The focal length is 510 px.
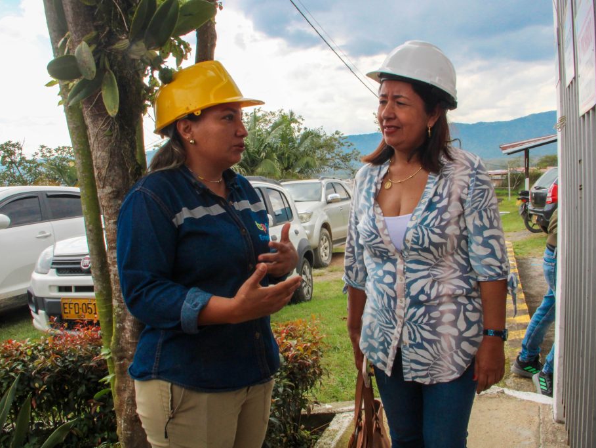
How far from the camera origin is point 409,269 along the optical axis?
201 cm

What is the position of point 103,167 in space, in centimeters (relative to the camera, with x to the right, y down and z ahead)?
(-84, -24, 221)

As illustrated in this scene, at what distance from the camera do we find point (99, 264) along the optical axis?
243 cm

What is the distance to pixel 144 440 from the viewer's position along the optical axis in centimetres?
234

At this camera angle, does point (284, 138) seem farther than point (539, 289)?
Yes

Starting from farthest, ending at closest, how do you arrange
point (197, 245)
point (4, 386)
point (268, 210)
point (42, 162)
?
point (42, 162), point (268, 210), point (4, 386), point (197, 245)

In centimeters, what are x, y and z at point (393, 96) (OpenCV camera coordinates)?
(39, -52, 209)

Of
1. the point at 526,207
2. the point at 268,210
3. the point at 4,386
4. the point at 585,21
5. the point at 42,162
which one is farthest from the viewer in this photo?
the point at 42,162

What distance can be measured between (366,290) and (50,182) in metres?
19.2

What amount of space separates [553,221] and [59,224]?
646 centimetres

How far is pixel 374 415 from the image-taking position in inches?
88.6

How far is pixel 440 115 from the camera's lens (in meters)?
2.13

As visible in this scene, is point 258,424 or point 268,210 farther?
point 268,210

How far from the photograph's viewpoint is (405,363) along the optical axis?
6.64 ft

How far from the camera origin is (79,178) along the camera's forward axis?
2409mm

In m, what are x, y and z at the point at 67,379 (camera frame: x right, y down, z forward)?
(-1.35, 0.91, 3.00)

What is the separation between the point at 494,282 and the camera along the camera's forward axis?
1.92 metres

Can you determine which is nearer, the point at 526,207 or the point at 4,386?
the point at 4,386

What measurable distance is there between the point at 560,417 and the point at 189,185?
9.77 ft

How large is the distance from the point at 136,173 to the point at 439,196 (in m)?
1.31

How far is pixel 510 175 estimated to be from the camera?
38926 mm

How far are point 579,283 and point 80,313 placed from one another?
4710 mm

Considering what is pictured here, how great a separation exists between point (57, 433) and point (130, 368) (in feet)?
3.45
